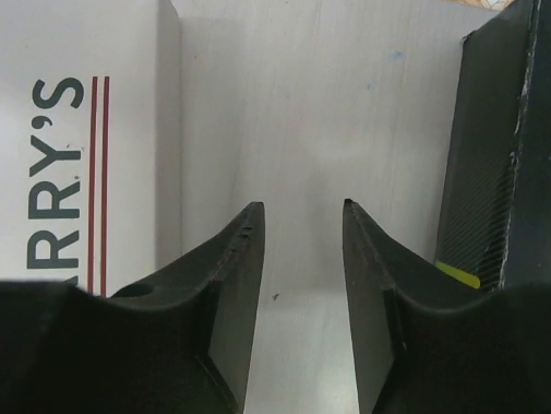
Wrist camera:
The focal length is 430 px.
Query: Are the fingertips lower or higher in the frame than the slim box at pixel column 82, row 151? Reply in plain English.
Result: In the frame, the fingertips appear lower than the slim box at pixel column 82, row 151.
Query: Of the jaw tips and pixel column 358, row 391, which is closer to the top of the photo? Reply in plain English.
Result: The jaw tips are nearer the top of the photo than pixel column 358, row 391.
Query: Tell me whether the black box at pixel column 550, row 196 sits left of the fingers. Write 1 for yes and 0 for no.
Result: 0
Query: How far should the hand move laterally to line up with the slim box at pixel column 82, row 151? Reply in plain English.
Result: 2.8 inches to the left to line up with the slim box at pixel column 82, row 151.
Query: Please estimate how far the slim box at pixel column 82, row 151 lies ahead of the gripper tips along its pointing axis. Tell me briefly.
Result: 0.4 inches or so.
